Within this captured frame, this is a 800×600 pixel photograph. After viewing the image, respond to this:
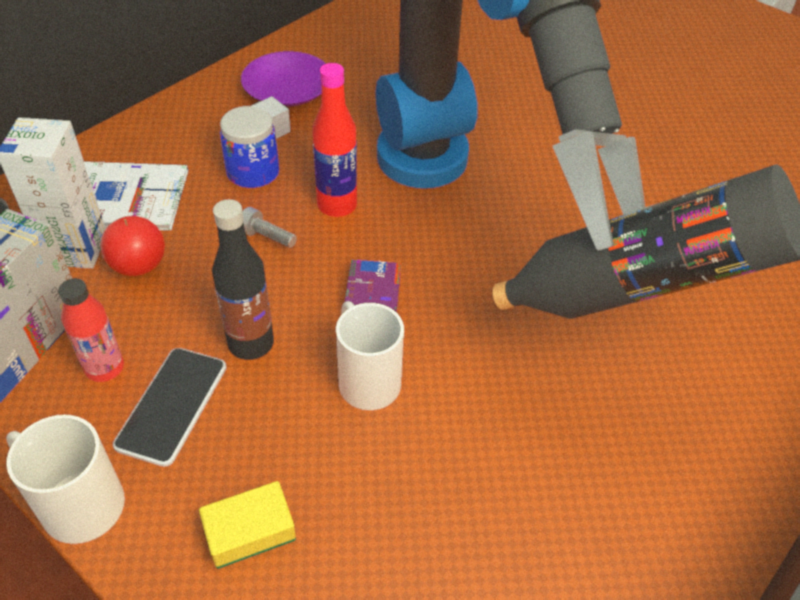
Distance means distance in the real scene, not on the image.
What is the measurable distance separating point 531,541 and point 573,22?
1.775ft

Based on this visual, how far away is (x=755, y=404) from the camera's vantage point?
102.1cm

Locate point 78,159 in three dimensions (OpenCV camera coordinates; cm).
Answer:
(-41.5, -18.1, 106.6)

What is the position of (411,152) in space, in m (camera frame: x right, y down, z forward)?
(0.017, -0.223, 1.250)

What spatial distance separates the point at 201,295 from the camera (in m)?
1.111

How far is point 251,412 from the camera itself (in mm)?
993

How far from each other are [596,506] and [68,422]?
57.7 cm

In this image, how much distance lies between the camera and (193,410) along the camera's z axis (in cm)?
98.2

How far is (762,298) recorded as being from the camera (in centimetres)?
113.7

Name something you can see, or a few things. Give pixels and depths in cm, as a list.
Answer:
- bolt (265, 228): 116.1 cm
- bottle (240, 286): 93.9 cm

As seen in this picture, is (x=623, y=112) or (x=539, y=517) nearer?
(x=539, y=517)

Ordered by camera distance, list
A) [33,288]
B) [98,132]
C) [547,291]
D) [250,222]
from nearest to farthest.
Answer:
[547,291], [33,288], [250,222], [98,132]

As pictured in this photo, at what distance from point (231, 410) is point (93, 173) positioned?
0.489 meters

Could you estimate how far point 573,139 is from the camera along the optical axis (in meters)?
0.787

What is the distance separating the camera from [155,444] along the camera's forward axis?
951 millimetres

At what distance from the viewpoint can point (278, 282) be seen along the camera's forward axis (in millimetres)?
1131

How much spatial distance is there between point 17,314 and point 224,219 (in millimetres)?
295
